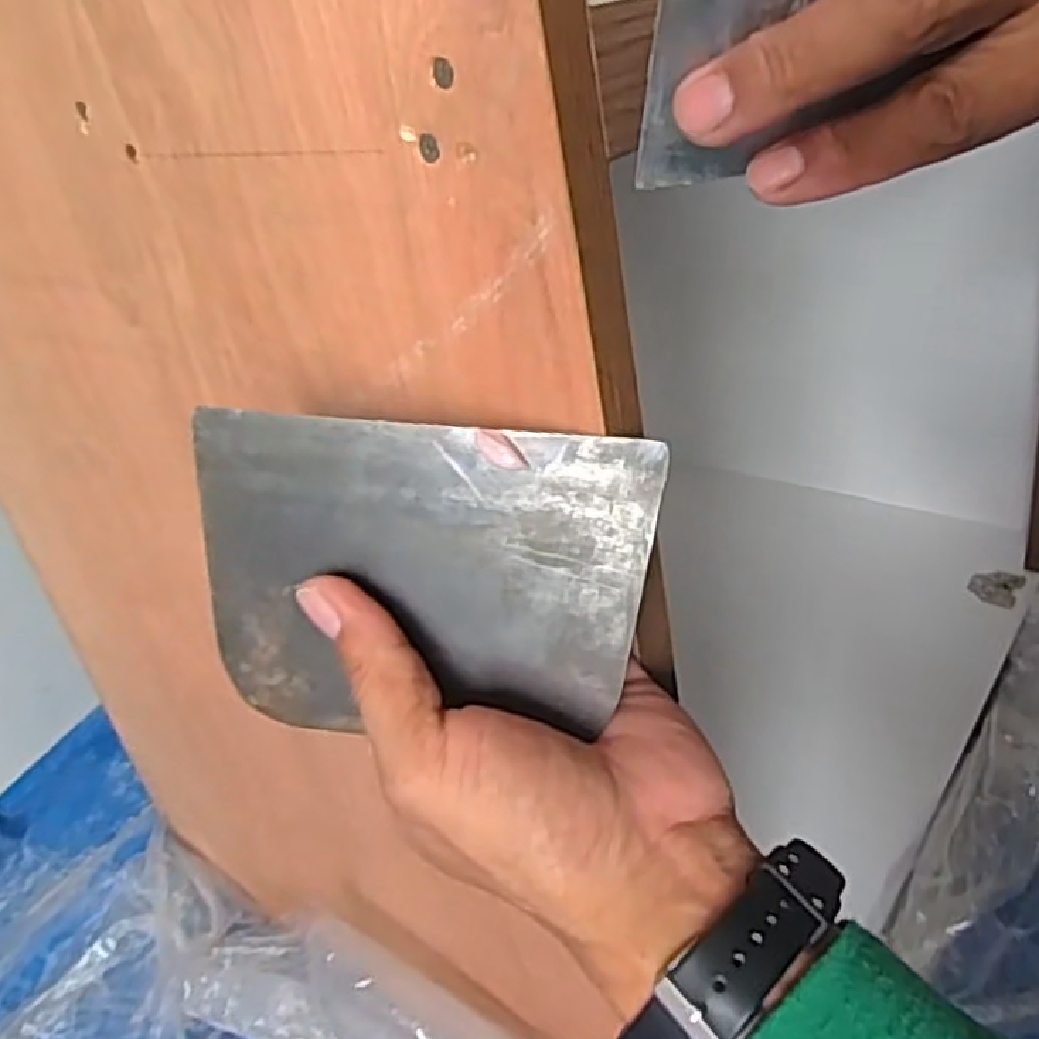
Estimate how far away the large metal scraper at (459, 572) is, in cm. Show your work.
Opposite edges: (206, 560), (644, 593)
Physical span: about 13.5 cm
Span in the image = sqrt((644 - 206)^2 + (593 - 560)^2) = 439 px
Focal length: about 930 px
Depth = focal length * physical span / span in the image = 930 * 13.5 / 439 = 28.6 cm
